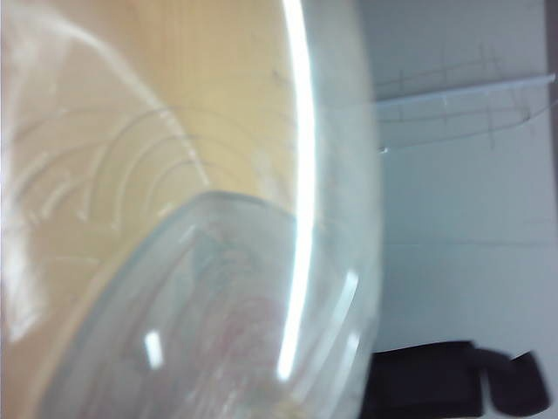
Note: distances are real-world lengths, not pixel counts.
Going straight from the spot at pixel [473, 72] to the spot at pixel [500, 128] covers 0.249 metres.
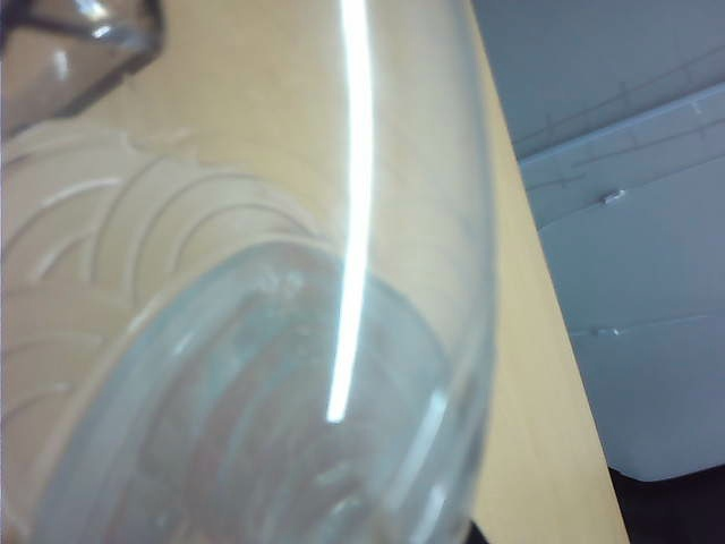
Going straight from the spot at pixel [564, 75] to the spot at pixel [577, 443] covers 1.471 metres.
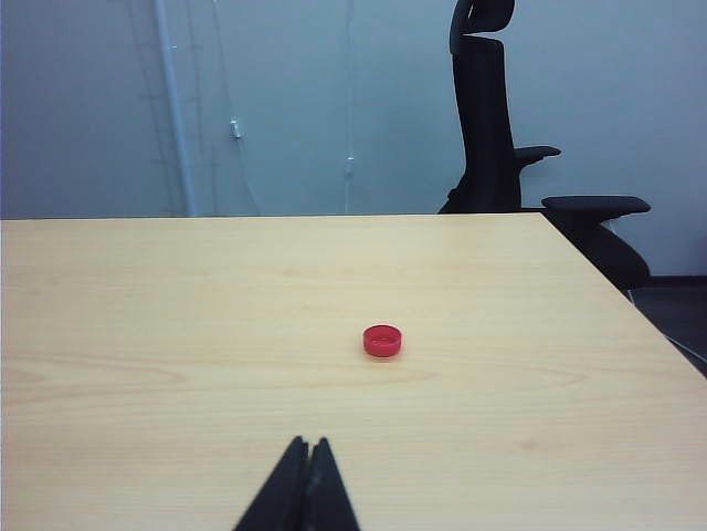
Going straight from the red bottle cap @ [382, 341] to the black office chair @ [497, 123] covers 0.953 metres.
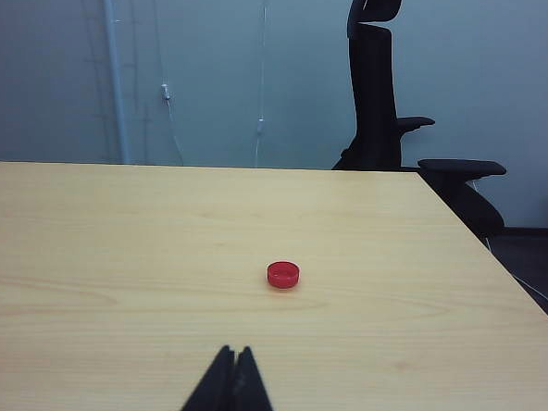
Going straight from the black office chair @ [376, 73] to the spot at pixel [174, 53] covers 0.947 metres.
